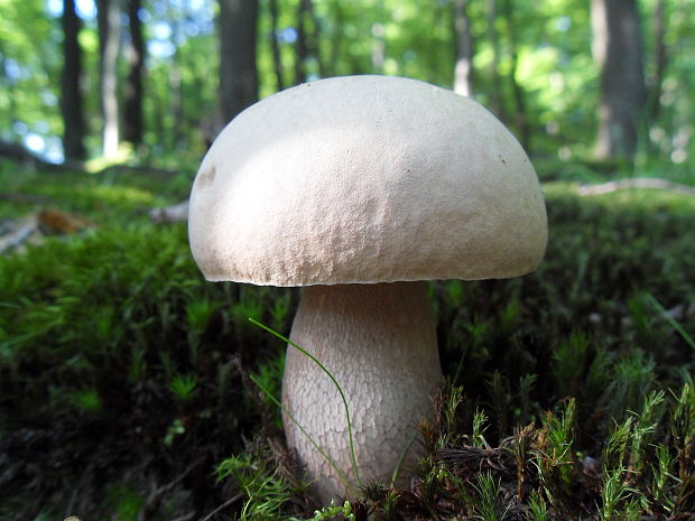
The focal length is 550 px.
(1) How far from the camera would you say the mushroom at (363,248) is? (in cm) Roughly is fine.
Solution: Roughly 15 centimetres
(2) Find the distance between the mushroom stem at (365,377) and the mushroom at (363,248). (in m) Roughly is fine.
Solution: Roughly 0.05 metres
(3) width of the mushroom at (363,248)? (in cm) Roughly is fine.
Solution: Roughly 12 centimetres
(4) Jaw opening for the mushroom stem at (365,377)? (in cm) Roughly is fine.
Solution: Roughly 5 centimetres
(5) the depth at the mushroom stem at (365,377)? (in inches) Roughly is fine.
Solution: Roughly 7 inches
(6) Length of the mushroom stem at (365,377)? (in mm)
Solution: Roughly 72 millimetres
